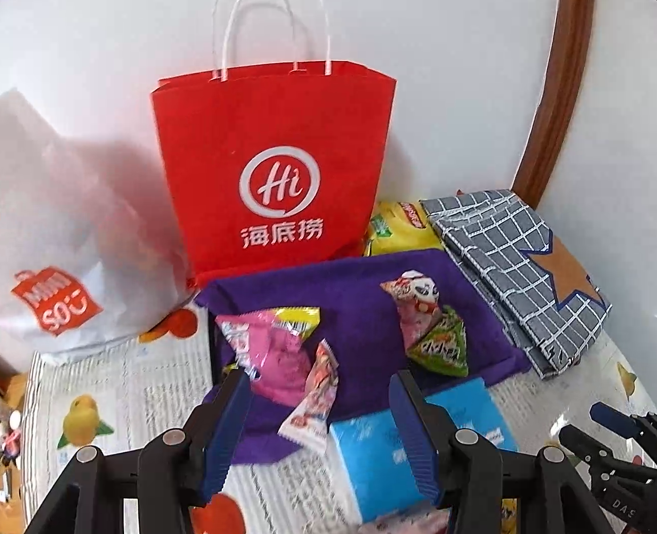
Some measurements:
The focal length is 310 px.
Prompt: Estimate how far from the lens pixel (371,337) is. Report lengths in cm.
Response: Somewhere near 36.0 centimeters.

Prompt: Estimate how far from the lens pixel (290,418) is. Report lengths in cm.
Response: Somewhere near 22.6 centimeters.

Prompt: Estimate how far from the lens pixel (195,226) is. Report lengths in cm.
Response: Somewhere near 31.4 centimeters.

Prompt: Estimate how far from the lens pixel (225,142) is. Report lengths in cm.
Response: Somewhere near 26.4 centimeters.

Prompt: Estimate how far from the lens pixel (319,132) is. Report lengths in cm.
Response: Somewhere near 28.7 centimeters.

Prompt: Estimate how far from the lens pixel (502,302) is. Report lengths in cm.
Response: Somewhere near 36.9 centimeters.

